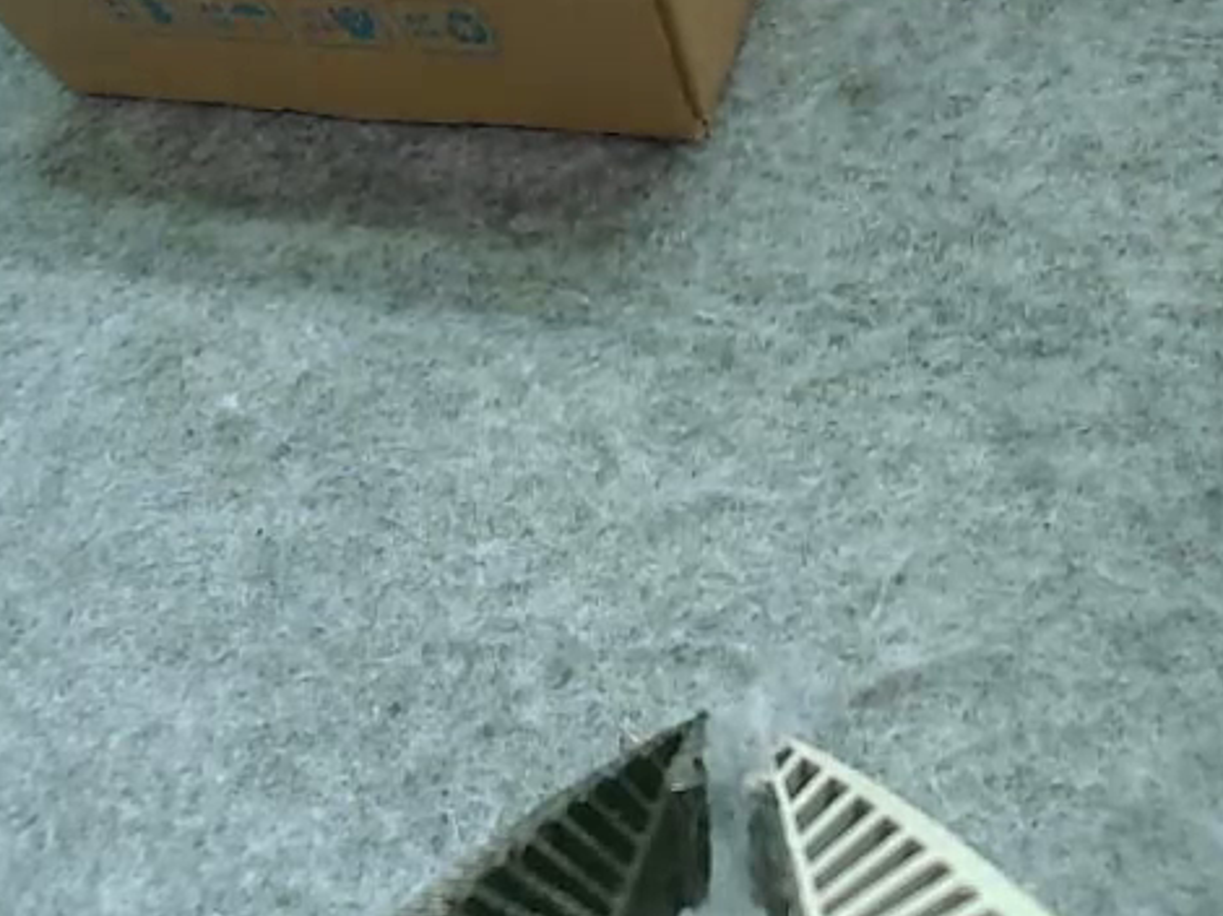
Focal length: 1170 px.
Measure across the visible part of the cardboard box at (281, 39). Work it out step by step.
True size ≈ 14.0 cm
Opposite edges: (22, 39), (737, 39)
Size in pixels = 737 − 22 = 715 px
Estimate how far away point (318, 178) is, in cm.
22.4
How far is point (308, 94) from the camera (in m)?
0.224
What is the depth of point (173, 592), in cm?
19.3
